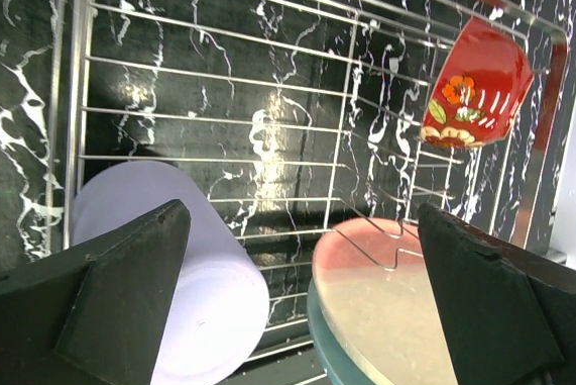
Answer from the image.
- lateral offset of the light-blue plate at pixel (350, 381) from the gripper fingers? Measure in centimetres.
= 2.8 right
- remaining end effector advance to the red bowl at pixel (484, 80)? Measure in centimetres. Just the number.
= 16.1
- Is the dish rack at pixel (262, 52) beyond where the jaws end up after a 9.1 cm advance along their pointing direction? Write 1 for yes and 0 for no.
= 1
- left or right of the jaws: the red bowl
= right
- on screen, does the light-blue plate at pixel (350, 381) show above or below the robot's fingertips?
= below
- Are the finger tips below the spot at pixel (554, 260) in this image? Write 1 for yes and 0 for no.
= 0
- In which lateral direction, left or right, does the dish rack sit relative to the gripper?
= left
